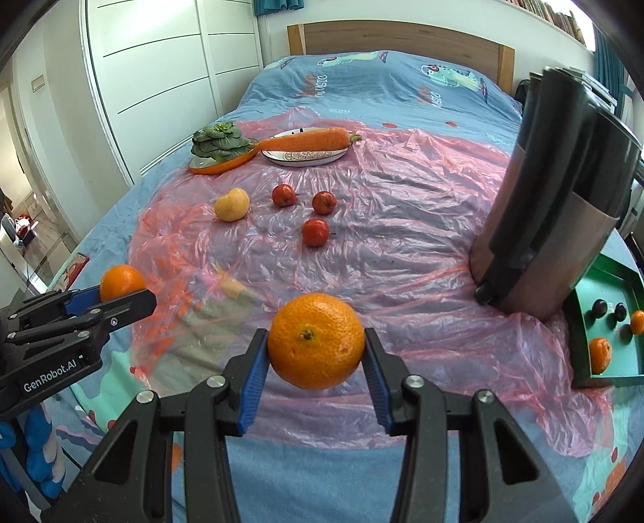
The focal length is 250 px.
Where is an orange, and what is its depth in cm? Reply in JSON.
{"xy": [316, 336], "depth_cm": 9.5}
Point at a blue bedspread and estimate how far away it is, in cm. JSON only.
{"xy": [385, 89], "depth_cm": 81.9}
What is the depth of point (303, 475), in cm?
13.6
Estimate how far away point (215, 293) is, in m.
0.26
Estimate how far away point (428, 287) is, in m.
0.23
